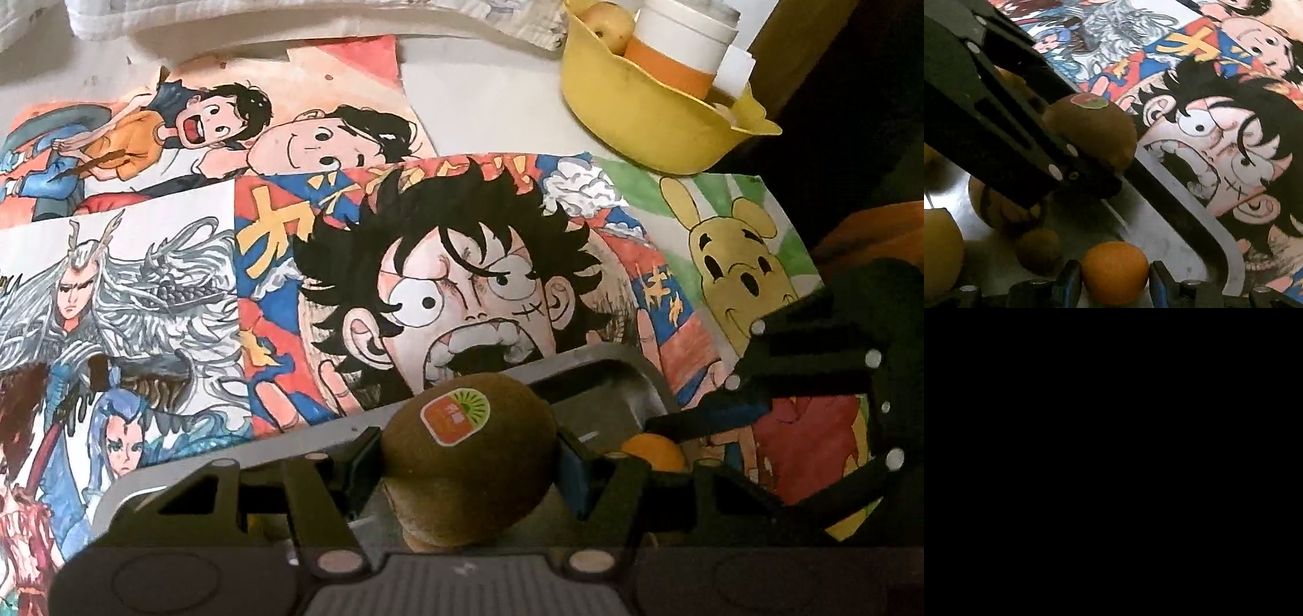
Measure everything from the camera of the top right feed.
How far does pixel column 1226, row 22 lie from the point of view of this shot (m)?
0.32 metres

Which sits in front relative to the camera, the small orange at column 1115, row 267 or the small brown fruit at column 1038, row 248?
The small orange

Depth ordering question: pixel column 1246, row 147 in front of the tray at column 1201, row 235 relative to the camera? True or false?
False

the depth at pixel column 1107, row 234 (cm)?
21 centimetres

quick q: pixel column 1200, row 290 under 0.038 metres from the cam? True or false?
False

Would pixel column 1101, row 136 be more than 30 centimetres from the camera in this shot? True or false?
False

